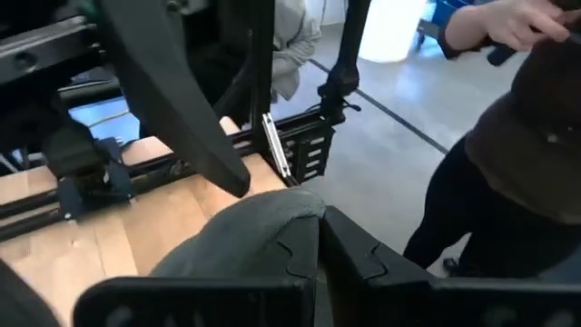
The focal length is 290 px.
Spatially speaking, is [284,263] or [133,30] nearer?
[284,263]

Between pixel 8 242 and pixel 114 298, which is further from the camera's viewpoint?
pixel 8 242

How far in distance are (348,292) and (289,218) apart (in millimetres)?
31

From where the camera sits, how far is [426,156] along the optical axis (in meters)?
2.25

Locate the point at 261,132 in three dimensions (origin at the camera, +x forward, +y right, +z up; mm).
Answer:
(707, -75, 84)

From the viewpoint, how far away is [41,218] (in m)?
0.55

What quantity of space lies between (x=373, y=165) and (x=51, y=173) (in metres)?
1.87

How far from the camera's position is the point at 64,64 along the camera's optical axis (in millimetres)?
109

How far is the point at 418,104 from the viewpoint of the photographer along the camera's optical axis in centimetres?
279.7

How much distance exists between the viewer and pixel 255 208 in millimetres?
104

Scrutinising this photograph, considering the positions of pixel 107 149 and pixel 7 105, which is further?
pixel 107 149

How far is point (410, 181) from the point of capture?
2045 millimetres

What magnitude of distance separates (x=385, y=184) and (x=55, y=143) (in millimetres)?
1838

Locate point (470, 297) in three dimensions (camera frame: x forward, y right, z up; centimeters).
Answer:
(3.4, 2.1, -1.5)

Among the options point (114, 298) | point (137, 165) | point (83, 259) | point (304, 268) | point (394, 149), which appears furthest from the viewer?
point (394, 149)

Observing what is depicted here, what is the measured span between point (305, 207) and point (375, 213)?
1804mm

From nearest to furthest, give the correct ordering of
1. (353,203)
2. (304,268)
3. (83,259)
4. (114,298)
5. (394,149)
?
(114,298) → (304,268) → (83,259) → (353,203) → (394,149)

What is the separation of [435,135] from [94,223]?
97.20 inches

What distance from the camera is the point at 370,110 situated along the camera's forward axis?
8.805ft

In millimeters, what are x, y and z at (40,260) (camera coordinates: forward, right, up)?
(501, -436, -160)

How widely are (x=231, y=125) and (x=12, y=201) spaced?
0.49 metres

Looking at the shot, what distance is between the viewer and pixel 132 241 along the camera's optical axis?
1.781ft

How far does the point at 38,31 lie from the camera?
99mm
